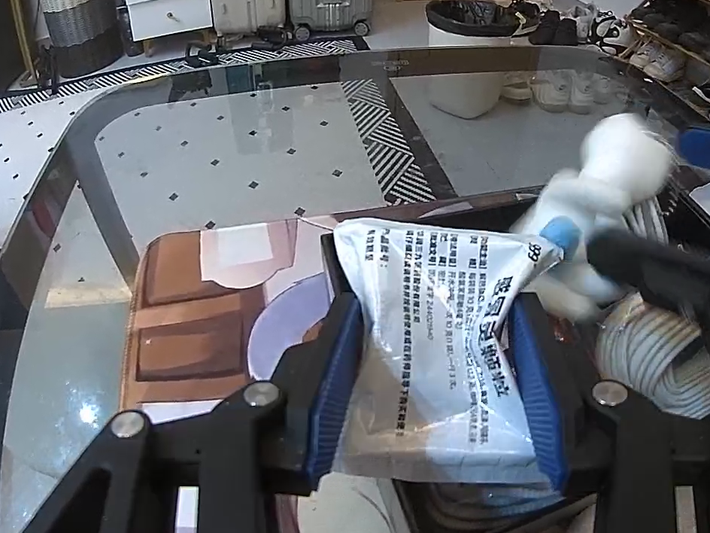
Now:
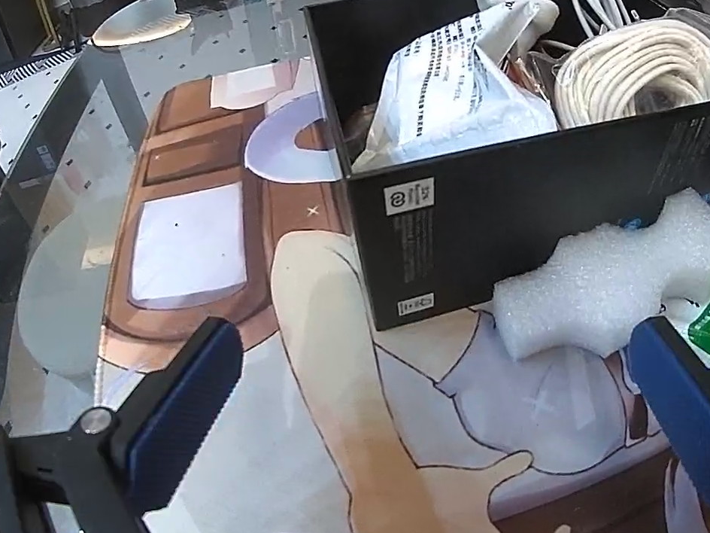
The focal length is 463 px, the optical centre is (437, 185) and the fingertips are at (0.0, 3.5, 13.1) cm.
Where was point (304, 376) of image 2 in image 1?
out of view
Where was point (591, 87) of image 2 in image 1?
[633, 350]
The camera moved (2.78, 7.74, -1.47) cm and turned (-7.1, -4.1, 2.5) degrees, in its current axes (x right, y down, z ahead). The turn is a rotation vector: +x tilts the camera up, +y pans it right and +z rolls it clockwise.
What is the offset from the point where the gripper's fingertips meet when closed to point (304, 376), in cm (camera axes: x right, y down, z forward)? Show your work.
In image 1: out of view, so can't triangulate
Depth ≈ 14.5 cm
Right of the camera ≈ -4.6 cm
Down from the camera ≈ 6.6 cm
From the fingertips = (right, down, depth) - fingertips = (-4.6, 6.6, 14.5) - (0.0, 3.5, 13.1) = (-4.6, 3.1, 1.4) cm
Is that point where the fingertips would close? no
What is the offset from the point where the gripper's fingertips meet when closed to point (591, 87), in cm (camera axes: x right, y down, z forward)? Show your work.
In image 1: (633, 350)
Lens distortion: too large to triangulate
Depth ≈ 16.9 cm
Right of the camera ≈ 5.9 cm
Down from the camera ≈ -3.8 cm
From the fingertips = (right, down, depth) - fingertips = (5.9, -3.8, 16.9) - (0.0, 3.5, 13.1) = (5.9, -7.3, 3.8) cm
Is that point where the fingertips would close? no
